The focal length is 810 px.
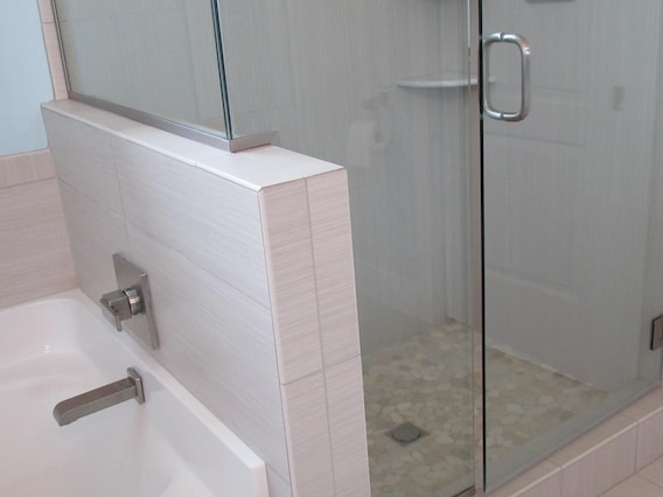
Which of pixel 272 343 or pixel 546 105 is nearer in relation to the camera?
pixel 272 343

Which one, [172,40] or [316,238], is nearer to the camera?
[316,238]

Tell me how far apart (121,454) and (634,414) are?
122cm

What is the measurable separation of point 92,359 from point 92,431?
0.24m

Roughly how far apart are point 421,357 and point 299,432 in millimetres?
495

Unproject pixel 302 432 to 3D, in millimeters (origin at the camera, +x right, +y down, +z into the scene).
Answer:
(-44, 283, 1244)

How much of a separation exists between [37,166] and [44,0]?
0.38 metres

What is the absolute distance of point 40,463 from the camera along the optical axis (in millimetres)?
1761

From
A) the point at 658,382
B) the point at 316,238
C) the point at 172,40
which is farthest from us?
the point at 658,382

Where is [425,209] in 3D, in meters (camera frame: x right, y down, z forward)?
(0.20, -0.08, 1.69)

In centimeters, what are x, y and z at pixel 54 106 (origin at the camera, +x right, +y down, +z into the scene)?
(-64, -33, 186)

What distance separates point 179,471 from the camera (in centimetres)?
152

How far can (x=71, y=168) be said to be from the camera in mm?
1843

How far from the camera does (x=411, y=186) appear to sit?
65.5 inches

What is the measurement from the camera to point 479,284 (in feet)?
5.53

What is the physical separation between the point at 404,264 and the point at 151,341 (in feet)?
1.77

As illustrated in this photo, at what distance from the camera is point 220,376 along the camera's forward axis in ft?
4.59

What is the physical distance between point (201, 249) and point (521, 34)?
0.76 m

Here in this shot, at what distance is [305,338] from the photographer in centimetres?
120

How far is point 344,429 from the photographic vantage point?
130cm

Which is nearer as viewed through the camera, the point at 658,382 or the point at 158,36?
the point at 158,36

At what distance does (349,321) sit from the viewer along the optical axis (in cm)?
124

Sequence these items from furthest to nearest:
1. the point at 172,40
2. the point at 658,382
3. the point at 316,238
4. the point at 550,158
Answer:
the point at 658,382 > the point at 550,158 > the point at 172,40 > the point at 316,238
